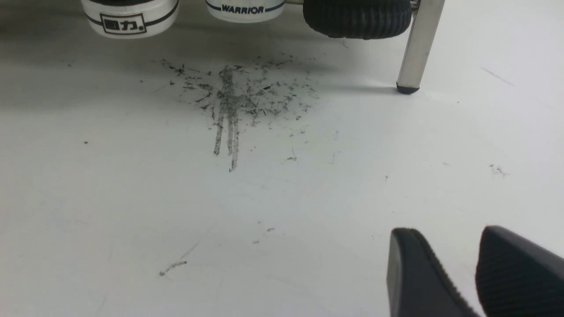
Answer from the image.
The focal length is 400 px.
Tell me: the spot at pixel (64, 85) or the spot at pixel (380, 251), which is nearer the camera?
The spot at pixel (380, 251).
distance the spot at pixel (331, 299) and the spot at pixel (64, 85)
30.4 centimeters.
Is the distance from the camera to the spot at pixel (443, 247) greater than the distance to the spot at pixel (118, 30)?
No.
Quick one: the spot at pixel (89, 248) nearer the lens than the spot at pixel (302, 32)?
Yes.
